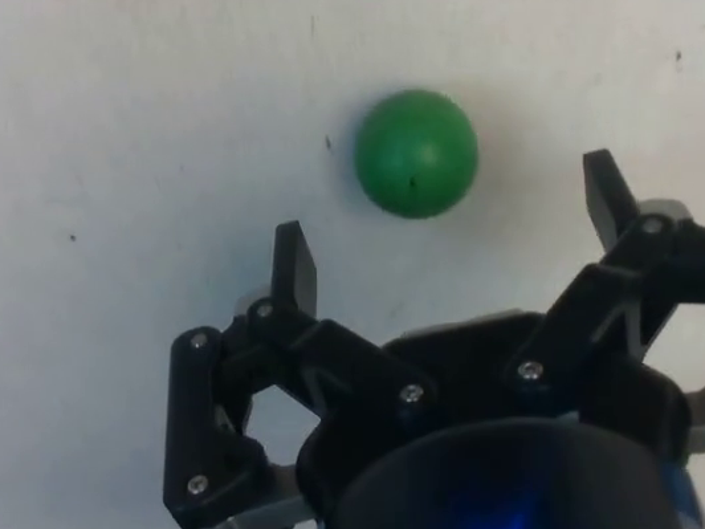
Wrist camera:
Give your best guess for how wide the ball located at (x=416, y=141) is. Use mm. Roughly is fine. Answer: 42 millimetres
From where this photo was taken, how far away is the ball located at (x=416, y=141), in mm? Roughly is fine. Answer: 265 millimetres
